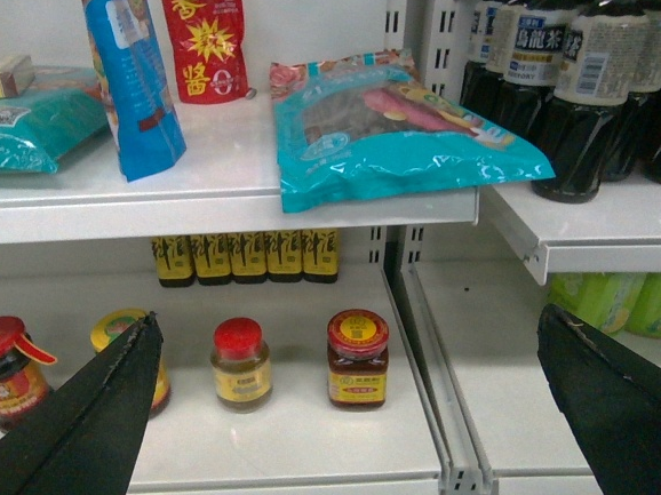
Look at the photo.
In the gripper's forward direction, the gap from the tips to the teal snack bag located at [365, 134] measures 0.287 m.
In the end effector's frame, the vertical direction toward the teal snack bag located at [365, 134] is down.
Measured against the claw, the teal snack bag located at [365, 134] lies right.
